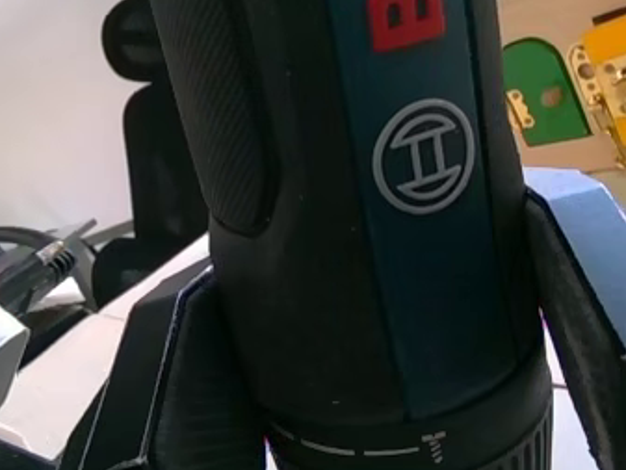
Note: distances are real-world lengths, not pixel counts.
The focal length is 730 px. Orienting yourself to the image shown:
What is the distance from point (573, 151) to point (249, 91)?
0.45 metres

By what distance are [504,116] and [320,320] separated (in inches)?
1.09

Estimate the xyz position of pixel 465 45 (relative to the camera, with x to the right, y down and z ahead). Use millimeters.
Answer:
(14, -17, 66)

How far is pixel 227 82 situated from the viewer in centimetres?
6.6

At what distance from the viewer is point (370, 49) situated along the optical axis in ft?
0.21

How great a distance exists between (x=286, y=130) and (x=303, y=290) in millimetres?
16

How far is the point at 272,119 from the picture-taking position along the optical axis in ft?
0.22

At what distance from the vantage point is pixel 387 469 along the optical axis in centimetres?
8.1

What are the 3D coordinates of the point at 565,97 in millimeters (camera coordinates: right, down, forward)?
(161, -88, 458)

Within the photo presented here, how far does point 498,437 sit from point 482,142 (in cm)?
3.4

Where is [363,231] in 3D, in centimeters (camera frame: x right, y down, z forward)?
(0.5, 0.0, 6.9)

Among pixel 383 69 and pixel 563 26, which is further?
pixel 563 26

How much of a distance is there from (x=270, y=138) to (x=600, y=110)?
0.42 meters

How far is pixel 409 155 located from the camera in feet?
0.22

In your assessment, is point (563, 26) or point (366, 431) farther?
point (563, 26)

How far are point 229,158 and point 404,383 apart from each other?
0.097 ft

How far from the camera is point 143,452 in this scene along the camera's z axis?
0.206ft

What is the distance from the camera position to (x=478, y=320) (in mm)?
76

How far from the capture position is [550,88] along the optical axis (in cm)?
46.1

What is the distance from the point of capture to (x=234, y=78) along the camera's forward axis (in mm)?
66

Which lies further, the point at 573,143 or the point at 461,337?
the point at 573,143
